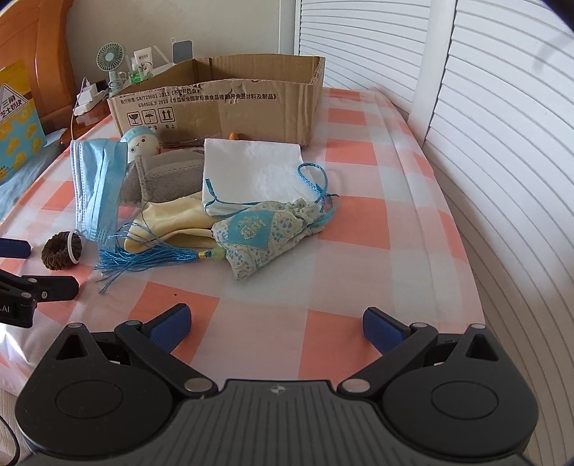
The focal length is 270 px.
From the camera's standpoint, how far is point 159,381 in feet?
0.192

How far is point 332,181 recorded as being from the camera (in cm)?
24.0

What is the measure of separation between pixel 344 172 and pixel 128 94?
262mm

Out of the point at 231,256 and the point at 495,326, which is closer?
the point at 231,256

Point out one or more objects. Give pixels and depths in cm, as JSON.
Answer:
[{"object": "open cardboard box", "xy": [222, 104], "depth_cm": 24.6}, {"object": "blue face mask", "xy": [95, 179], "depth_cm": 17.9}, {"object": "blue tassel", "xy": [144, 260], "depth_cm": 17.3}, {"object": "floral sachet", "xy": [262, 233], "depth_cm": 17.0}, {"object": "brown scrunchie", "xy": [61, 251], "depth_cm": 16.8}, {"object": "white pouch", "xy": [251, 172], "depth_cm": 23.5}]

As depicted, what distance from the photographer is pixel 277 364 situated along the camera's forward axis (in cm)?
13.3

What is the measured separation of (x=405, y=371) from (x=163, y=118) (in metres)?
0.320

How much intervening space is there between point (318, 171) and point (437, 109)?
9.52 inches

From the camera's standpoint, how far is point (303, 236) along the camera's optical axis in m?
0.185

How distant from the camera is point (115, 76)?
2.028 ft

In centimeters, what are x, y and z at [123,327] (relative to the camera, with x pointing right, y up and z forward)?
(-5.9, -3.1, 8.6)

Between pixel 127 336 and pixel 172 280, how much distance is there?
93 mm

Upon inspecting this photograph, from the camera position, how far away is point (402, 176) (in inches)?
9.82

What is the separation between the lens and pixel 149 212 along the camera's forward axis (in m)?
0.187

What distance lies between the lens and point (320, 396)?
0.188 ft

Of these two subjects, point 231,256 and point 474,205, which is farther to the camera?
point 474,205

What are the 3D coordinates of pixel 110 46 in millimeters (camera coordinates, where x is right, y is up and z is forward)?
(-538, 633, 540)

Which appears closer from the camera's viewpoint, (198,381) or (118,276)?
(198,381)
